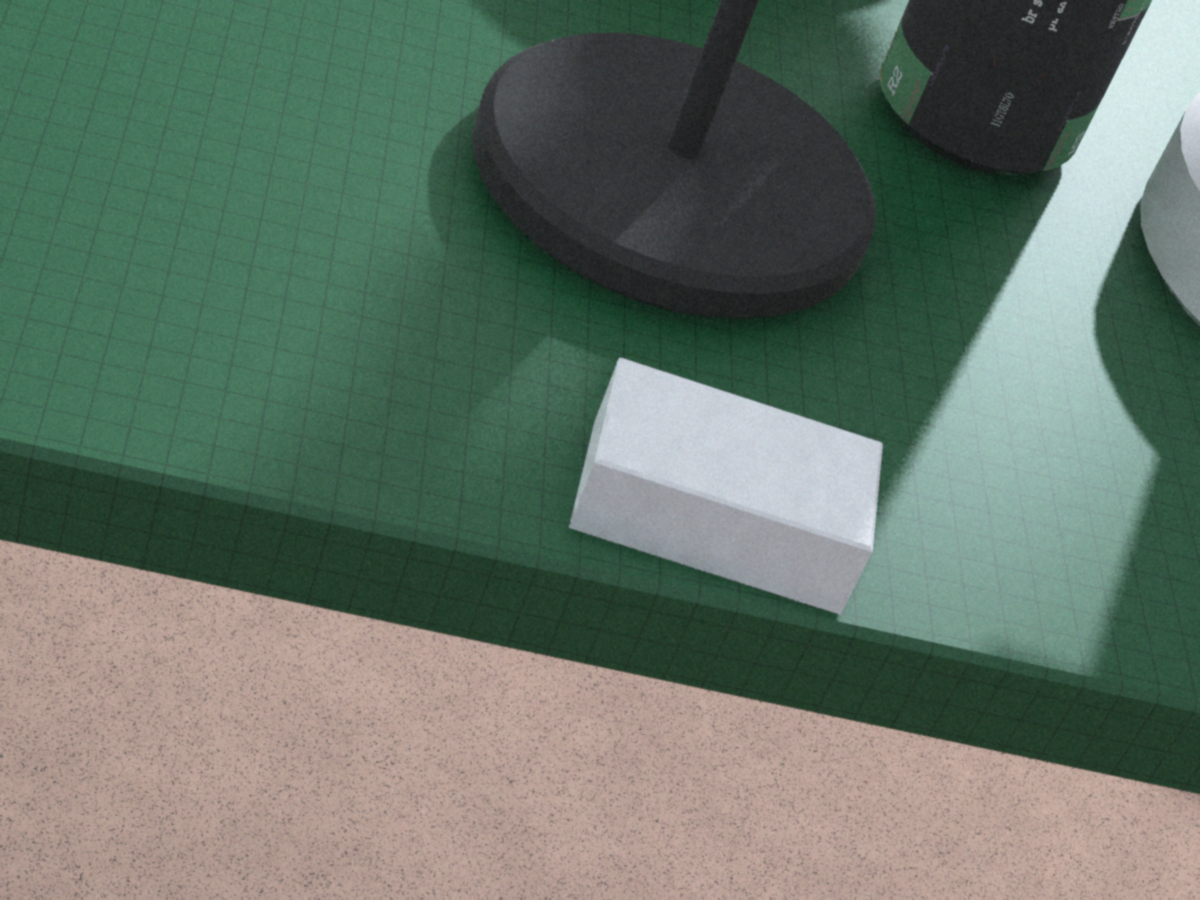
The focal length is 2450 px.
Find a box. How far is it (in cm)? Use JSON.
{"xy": [730, 487], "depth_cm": 53.5}
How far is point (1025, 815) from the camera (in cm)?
186.6
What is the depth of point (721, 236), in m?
0.618
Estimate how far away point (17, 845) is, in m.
1.587
